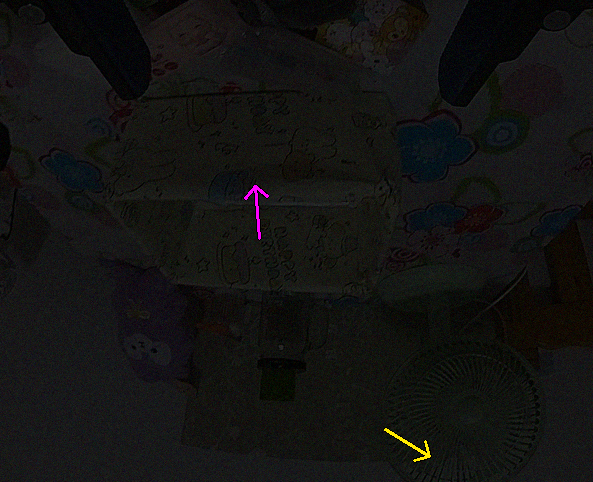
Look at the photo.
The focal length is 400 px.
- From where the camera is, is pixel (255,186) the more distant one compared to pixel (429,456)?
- No
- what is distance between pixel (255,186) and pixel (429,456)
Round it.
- The vector from pixel (255,186) to pixel (429,456) has a length of 37 cm.
